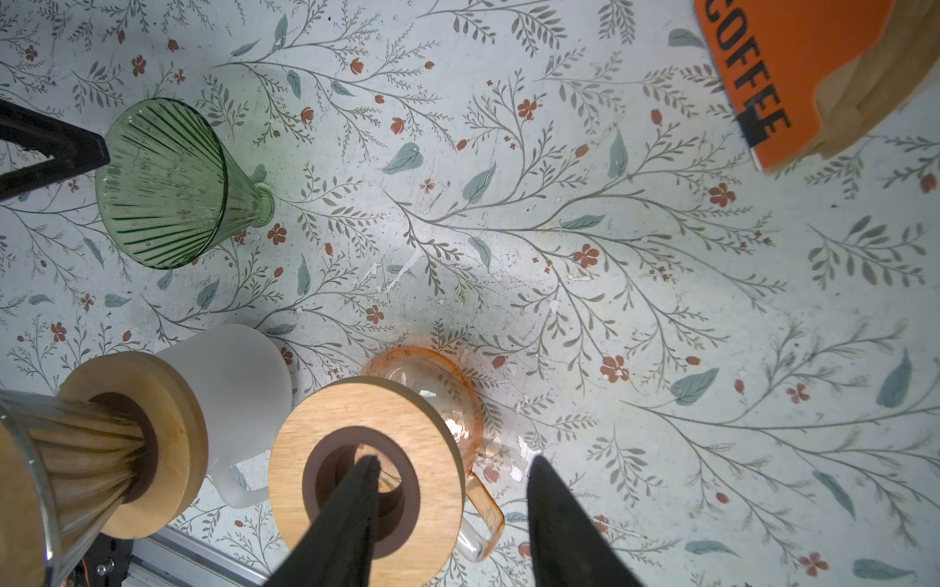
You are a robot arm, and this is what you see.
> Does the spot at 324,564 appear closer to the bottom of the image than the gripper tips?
yes
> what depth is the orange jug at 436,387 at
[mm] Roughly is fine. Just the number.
243
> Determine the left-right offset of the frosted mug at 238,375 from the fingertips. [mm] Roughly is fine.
left 145
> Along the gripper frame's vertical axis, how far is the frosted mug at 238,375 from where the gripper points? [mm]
down 65
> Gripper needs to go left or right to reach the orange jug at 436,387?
left
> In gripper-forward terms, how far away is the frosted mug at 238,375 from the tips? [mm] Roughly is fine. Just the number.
115
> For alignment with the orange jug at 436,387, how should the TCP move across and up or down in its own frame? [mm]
left 10, then down 84
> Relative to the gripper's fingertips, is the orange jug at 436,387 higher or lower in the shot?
higher
